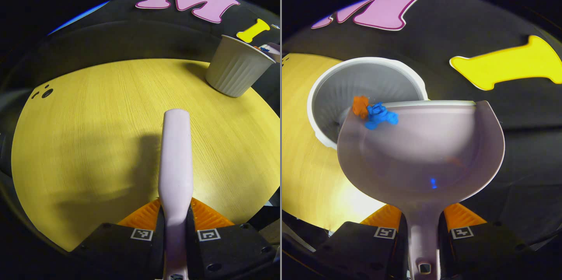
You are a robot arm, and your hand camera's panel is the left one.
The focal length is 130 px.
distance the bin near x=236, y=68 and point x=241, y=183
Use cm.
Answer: 29.4 cm
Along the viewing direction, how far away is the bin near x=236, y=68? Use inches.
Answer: 6.9 in
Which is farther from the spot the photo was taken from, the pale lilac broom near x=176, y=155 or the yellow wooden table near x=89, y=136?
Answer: The yellow wooden table
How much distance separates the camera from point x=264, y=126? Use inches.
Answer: 8.9 in
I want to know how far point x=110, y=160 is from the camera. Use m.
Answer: 0.187 m
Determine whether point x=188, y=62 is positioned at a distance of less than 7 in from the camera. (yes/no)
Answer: No
